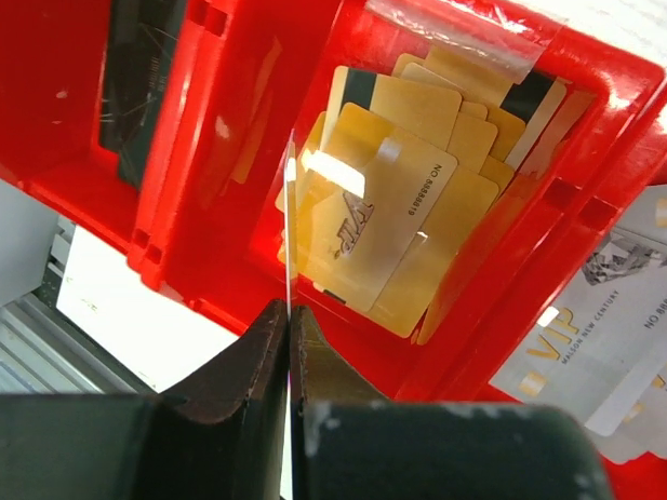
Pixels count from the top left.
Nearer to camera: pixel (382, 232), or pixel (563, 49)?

Pixel (563, 49).

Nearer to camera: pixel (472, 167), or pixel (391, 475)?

Pixel (391, 475).

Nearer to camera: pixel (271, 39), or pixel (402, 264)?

Pixel (271, 39).

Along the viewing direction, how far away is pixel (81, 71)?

0.240m.

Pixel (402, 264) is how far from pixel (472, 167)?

0.053m.

